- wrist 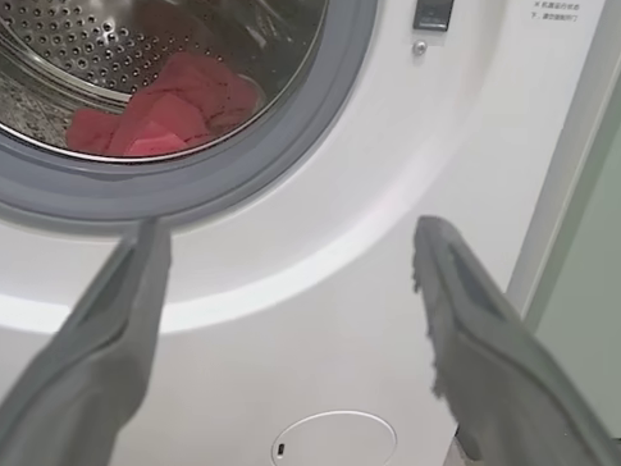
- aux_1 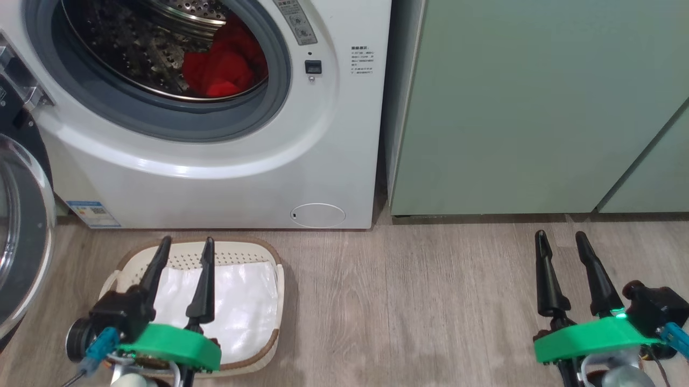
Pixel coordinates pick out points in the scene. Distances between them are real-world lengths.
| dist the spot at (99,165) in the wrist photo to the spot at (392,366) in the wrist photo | 27.7 centimeters |
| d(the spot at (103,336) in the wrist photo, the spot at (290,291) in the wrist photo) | 38.0 centimeters |
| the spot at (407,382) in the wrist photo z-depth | 53.8 centimeters |
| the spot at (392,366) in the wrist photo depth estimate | 52.4 centimeters |
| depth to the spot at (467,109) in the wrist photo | 38.3 centimeters |
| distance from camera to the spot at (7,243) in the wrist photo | 43.6 centimeters |
